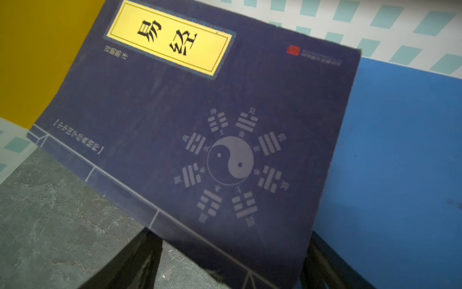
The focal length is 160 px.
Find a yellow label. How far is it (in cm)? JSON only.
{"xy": [190, 44], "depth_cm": 10.9}
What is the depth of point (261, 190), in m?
0.075
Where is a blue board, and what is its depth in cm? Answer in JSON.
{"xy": [388, 220], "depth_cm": 9.9}
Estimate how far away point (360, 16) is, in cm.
27.8
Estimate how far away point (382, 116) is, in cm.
12.8
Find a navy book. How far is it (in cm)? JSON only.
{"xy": [193, 114], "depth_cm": 9.5}
